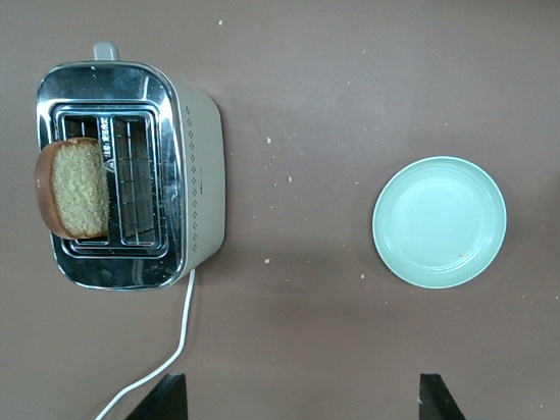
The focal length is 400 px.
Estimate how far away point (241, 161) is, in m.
0.59
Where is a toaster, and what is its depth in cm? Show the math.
Location: (157, 128)
Edge pixels: (123, 61), (144, 289)
Size in pixels = sqrt((144 - 123)^2 + (289 - 61)^2) = 229 px
Physical size: about 24.2 cm
Distance = focal length * physical size / size in pixels = 400 * 24.2 / 229 = 42.3 cm
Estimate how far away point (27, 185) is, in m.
0.61
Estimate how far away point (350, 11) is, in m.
0.55
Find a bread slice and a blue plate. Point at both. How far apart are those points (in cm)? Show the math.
Bread slice: at (71, 174), depth: about 39.6 cm
Blue plate: at (439, 223), depth: about 59.4 cm
Offset across the image: about 42.7 cm
Depth offset = 59.4 - 39.6 = 19.8 cm
Distance = sqrt(offset across the image^2 + depth offset^2) = sqrt(42.7^2 + 19.8^2) = 47.1 cm
